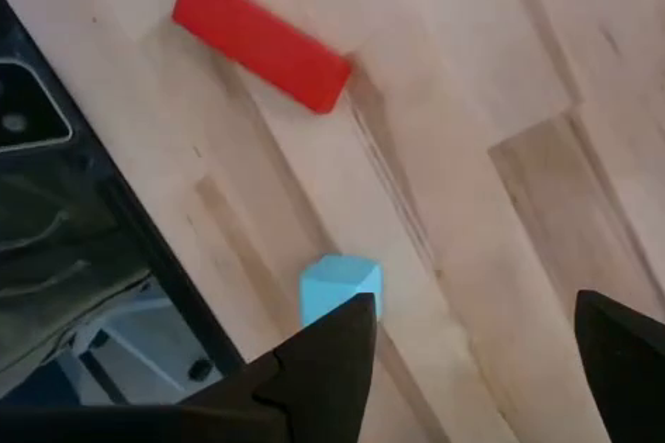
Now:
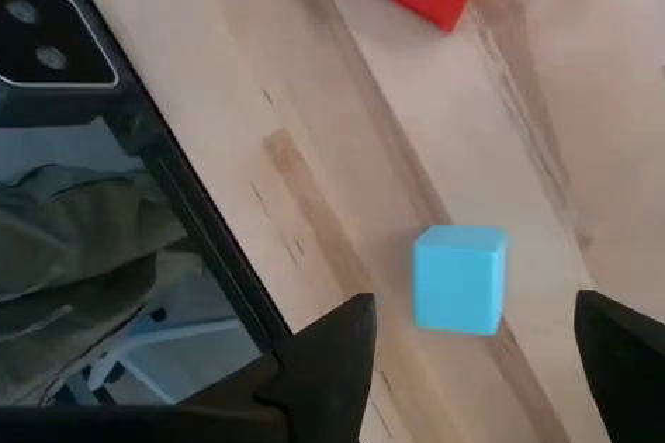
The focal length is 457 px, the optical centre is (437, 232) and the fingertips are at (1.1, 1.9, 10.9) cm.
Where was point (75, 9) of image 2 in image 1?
[35, 78]
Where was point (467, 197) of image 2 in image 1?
[350, 234]
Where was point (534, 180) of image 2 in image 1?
[398, 223]
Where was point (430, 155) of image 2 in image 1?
[321, 201]
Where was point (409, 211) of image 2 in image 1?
[307, 243]
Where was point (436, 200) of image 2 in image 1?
[328, 236]
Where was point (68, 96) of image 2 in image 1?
[30, 152]
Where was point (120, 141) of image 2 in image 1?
[77, 175]
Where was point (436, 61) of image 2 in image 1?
[321, 130]
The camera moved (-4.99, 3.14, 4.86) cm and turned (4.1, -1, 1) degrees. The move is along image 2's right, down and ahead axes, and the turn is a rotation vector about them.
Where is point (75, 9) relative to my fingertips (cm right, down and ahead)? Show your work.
In image 1: (35, 78)
Lens distortion: small
Without the rotation = (35, 78) rotated by (-4.1, 1, -1) degrees = (55, 122)
Disparity in y = 122 - 9 = 113 px
Pixels from centre = 122 - 232 = -110 px
Depth = (focal length · move down - pixels from centre · move ahead) / disparity = (457 · 3.14 - (-110) · 4.86) / 113 = (1434.98 - (-534.6)) / 113 = 1969.58 / 113 = 17.4 cm
Right of the camera ≈ -14.0 cm
Down from the camera ≈ -8.6 cm
Offset = (right, down, depth) - fingertips = (-14.0, -8.6, 17.4) - (1.1, 1.9, 10.9) = (-15.1, -10.5, 6.5) cm
Would closing now pinch that exact spot? no
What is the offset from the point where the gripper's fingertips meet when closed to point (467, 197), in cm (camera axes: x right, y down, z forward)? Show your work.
In image 1: (350, 234)
Lens distortion: small
Without the rotation = (350, 234) rotated by (-4.1, 1, -1) degrees = (358, 268)
Disparity in x = 358 - 467 = -109 px
Pixels from centre = 358 - 437 = -79 px
Depth = (focal length · move right - pixels from centre · move ahead) / disparity = (457 · (-4.99) - (-79) · 4.86) / (-109) = (-2280.43 - (-383.94)) / (-109) = -1896.49 / (-109) = 17.4 cm
Right of the camera = (x - centre x) · depth / focal length = (467 - 437) · 17.4 / 457 = 1.1 cm
Down from the camera = (y - centre y) · depth / focal length = (197 - 232) · 17.4 / 457 = -1.3 cm
Offset = (right, down, depth) - fingertips = (1.1, -1.3, 17.4) - (1.1, 1.9, 10.9) = (0.0, -3.2, 6.5) cm
Would closing now pinch that exact spot? no
